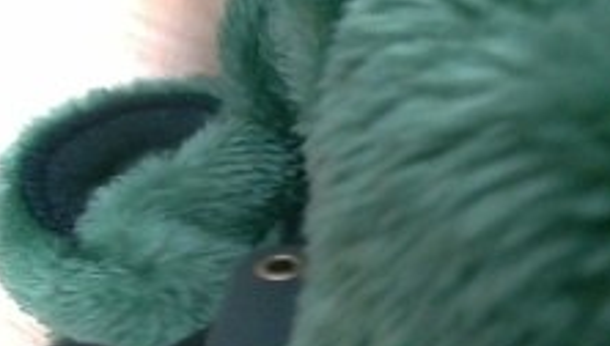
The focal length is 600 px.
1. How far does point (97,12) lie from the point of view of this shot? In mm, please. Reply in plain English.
In this image, the depth of point (97,12) is roughly 151 mm.
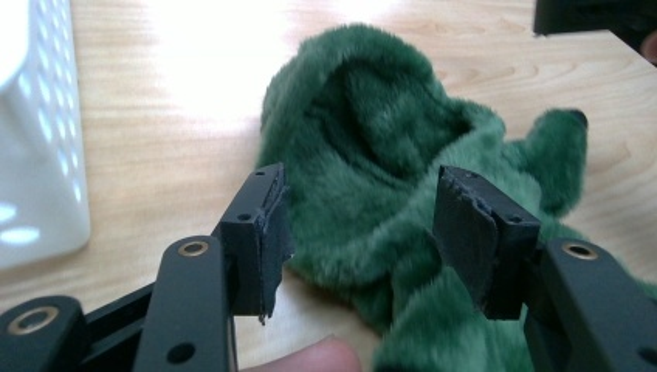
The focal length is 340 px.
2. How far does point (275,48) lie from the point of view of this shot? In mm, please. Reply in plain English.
In this image, the depth of point (275,48) is roughly 223 mm.
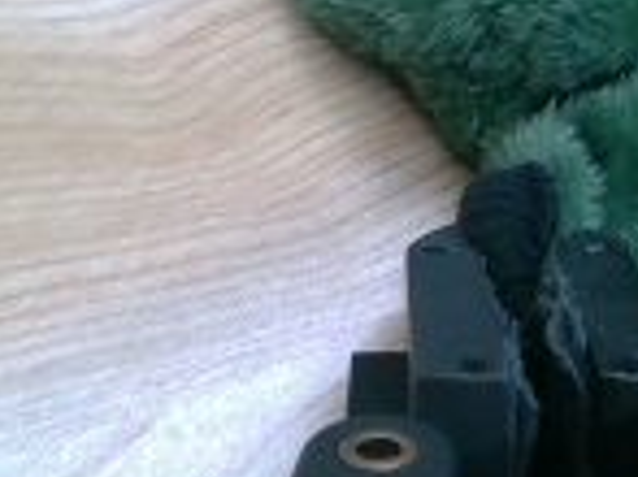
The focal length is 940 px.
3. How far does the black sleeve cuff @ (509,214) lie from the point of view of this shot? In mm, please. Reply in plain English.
In this image, the depth of the black sleeve cuff @ (509,214) is roughly 95 mm.
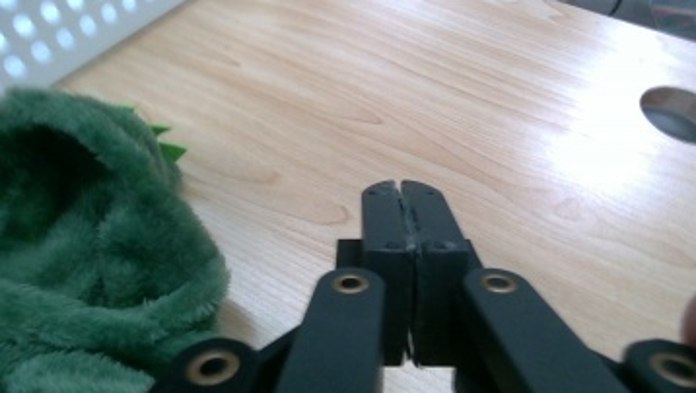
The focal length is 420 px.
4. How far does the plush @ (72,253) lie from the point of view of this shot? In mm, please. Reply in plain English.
In this image, the depth of the plush @ (72,253) is roughly 151 mm.
